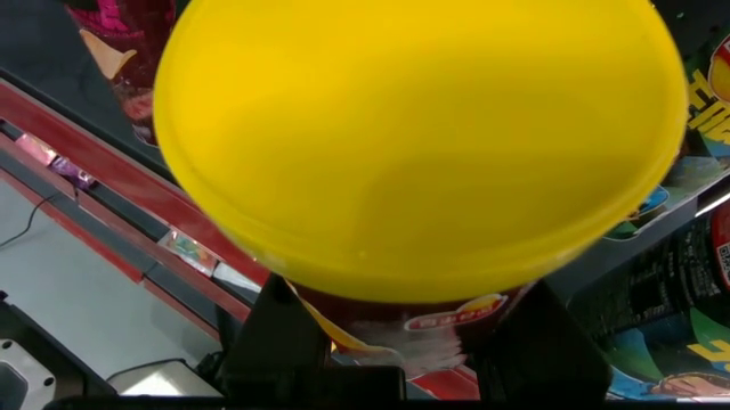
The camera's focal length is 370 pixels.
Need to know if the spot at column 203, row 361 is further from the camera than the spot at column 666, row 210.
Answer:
Yes
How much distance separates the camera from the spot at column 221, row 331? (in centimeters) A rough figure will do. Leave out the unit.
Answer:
101
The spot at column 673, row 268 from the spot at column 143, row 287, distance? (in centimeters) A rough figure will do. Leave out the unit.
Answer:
127
